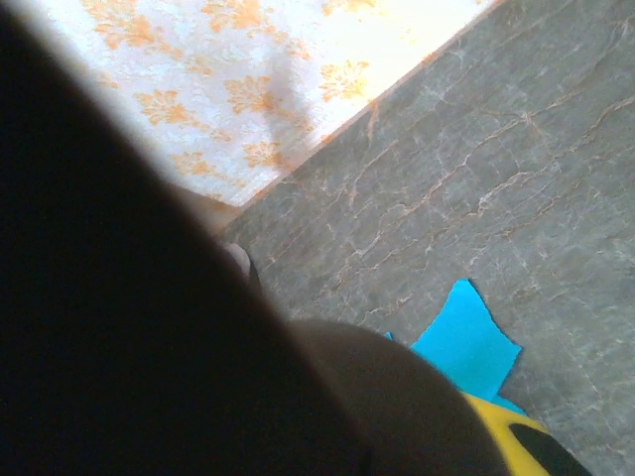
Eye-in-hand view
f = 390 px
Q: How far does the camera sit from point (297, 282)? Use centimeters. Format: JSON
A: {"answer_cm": 41.2}
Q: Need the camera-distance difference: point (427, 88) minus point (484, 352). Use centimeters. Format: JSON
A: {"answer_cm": 9.8}
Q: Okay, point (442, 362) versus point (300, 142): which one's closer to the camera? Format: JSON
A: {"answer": "point (442, 362)"}
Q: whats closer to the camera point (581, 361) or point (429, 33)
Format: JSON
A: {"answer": "point (581, 361)"}
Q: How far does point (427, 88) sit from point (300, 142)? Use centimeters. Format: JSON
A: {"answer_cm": 16.5}
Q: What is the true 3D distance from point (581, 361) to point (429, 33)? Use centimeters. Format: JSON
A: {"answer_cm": 27.6}
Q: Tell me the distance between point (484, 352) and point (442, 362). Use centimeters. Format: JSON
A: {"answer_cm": 3.1}
